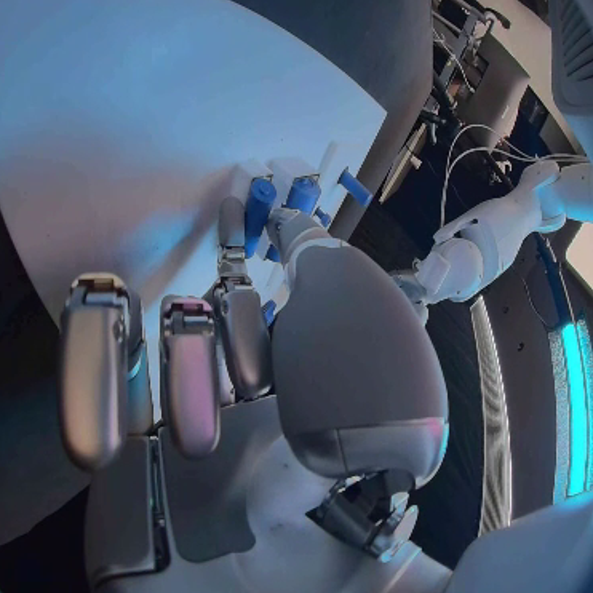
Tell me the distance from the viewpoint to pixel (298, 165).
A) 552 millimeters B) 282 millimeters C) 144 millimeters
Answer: C) 144 millimeters
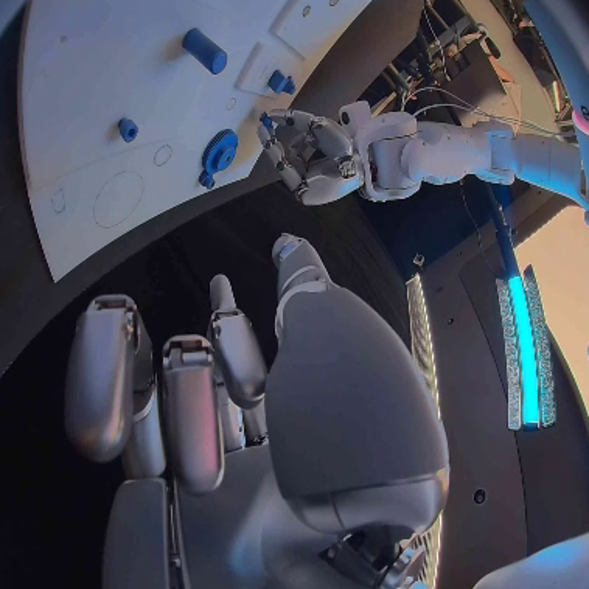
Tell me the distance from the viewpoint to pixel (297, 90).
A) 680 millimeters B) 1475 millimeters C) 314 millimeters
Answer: C) 314 millimeters
